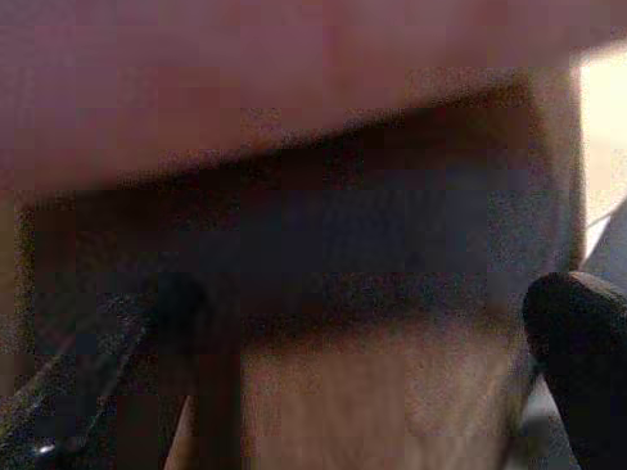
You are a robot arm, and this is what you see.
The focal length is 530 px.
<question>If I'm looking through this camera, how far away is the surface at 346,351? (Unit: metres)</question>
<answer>0.113 metres</answer>
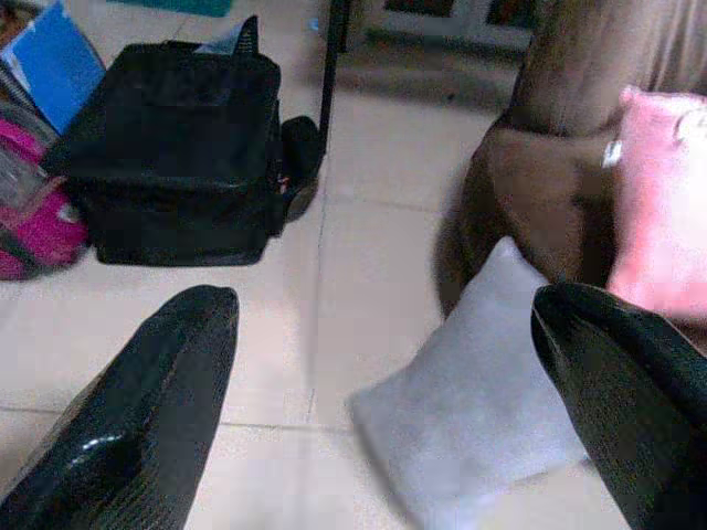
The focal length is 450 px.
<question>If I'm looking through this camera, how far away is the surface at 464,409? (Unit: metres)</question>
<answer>0.542 metres</answer>
